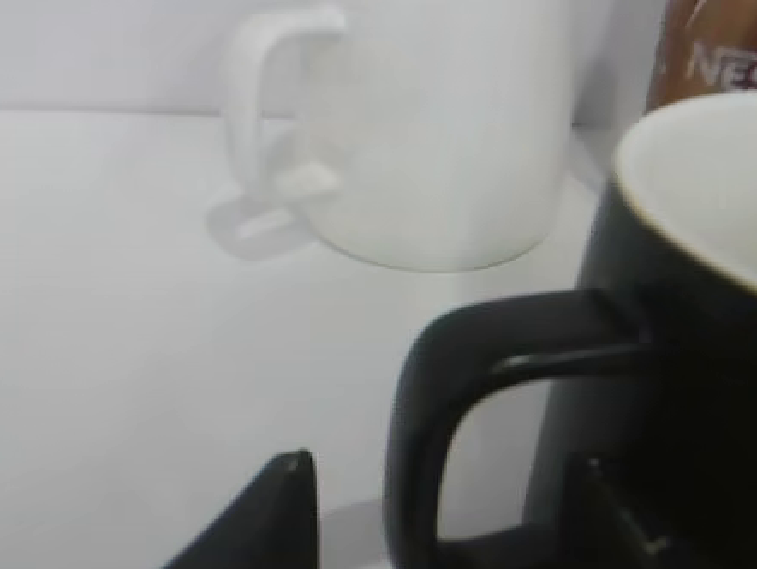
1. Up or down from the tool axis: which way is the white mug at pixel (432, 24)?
up
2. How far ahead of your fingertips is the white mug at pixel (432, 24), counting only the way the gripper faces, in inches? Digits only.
5.2
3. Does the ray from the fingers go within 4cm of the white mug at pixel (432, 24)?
no
